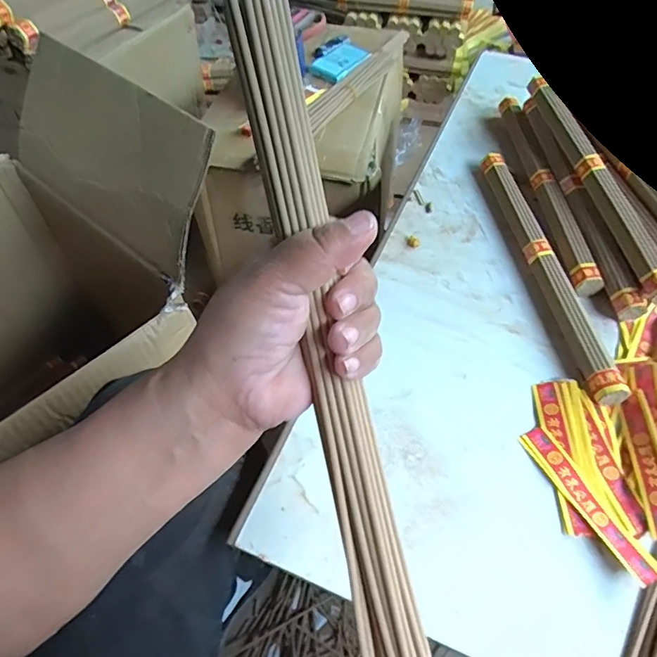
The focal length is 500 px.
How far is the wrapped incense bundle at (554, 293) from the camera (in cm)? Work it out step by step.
Edges: (484, 159), (617, 405)
Actual size ≈ 27.8 cm
Size in the image = √((617 - 484)² + (405 - 159)²) = 280 px
Distance = focal length × actual size / size in the image = 500 × 27.8 / 280 = 49.6 cm
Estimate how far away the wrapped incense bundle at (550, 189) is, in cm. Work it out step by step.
Edges: (502, 99), (594, 295)
Actual size ≈ 24.3 cm
Size in the image = √((594 - 502)² + (295 - 99)²) = 217 px
Distance = focal length × actual size / size in the image = 500 × 24.3 / 217 = 56.0 cm
